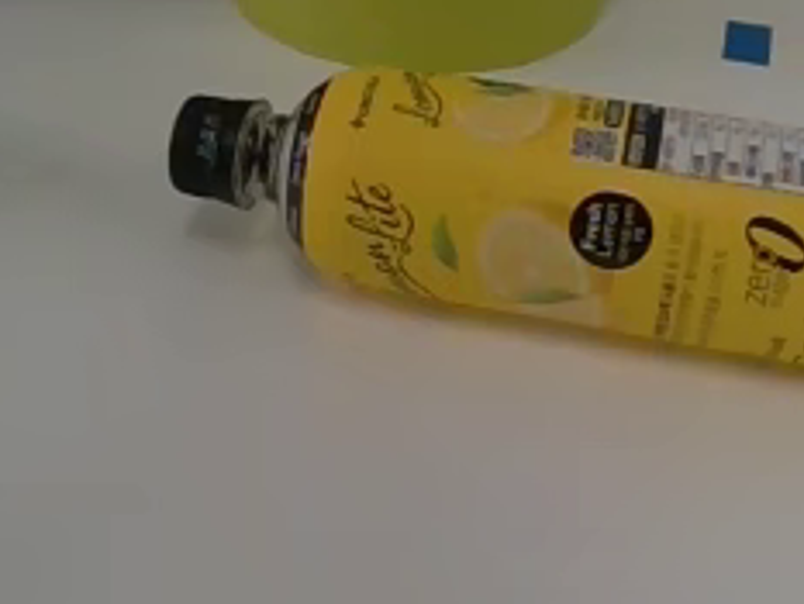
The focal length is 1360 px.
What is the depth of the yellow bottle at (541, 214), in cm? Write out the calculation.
Actual size ≈ 6.3 cm
Endpoints: (524, 323), (561, 95)
Size in the image = √((561 − 524)² + (323 − 95)²) = 231 px
Distance = focal length × actual size / size in the image = 1360 × 6.3 / 231 = 37.1 cm
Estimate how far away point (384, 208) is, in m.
0.360
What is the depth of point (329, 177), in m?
0.362
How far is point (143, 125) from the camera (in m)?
0.469
